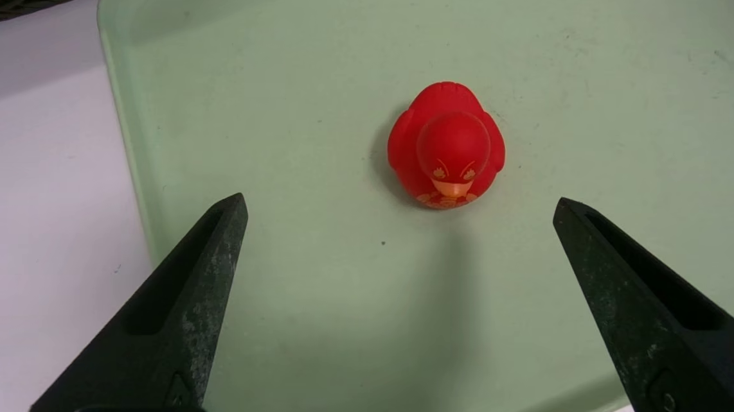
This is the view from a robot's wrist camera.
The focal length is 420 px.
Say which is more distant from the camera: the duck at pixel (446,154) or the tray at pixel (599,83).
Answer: I think the tray.
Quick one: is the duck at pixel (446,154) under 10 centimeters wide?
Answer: yes
